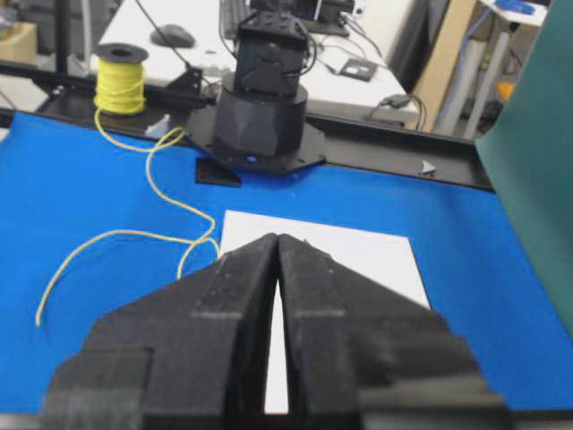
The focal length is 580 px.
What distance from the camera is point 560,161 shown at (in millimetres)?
588

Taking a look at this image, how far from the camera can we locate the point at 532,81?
0.65 m

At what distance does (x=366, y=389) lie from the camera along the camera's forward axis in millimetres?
68

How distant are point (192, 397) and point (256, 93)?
2.060 ft

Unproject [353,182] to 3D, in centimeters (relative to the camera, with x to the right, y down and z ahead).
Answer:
(9.1, -5.3, 75.7)

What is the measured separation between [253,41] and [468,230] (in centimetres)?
33.8

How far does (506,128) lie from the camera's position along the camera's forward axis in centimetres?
71.2

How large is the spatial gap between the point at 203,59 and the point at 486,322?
76.4 cm

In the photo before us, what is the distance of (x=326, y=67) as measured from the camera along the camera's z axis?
3.924 feet

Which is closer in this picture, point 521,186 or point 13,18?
point 521,186

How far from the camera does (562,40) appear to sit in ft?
1.93

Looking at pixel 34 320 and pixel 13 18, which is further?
pixel 13 18

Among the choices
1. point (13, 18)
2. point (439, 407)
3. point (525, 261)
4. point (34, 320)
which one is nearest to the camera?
point (439, 407)

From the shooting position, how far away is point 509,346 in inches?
21.36

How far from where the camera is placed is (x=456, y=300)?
58.6 cm

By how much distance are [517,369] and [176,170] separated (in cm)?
42.7

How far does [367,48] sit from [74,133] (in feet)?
2.74

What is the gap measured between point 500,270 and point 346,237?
6.94 inches

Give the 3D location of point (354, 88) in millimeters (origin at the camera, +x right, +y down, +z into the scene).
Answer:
(137, -259, 1115)

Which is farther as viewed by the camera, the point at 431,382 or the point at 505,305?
the point at 505,305

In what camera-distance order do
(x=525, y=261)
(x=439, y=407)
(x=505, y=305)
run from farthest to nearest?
1. (x=525, y=261)
2. (x=505, y=305)
3. (x=439, y=407)

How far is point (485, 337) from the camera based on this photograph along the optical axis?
1.798 feet

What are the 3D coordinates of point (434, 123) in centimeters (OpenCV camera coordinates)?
(64.4, -42.5, 246.9)
